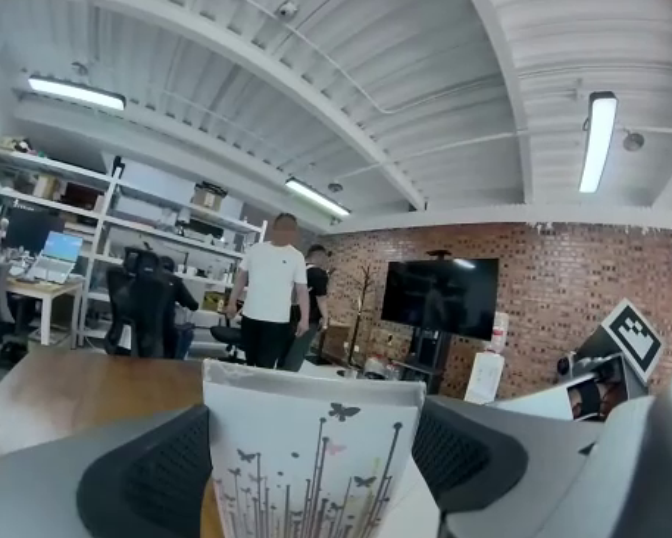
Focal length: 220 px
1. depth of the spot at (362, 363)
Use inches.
approximately 134.0 in
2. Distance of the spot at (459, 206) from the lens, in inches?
approximately 121.3 in
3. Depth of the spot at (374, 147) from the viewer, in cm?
approximately 240.0 cm
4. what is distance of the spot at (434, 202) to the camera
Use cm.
approximately 341.0 cm
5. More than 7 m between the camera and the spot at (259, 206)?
no
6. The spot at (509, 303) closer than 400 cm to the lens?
yes
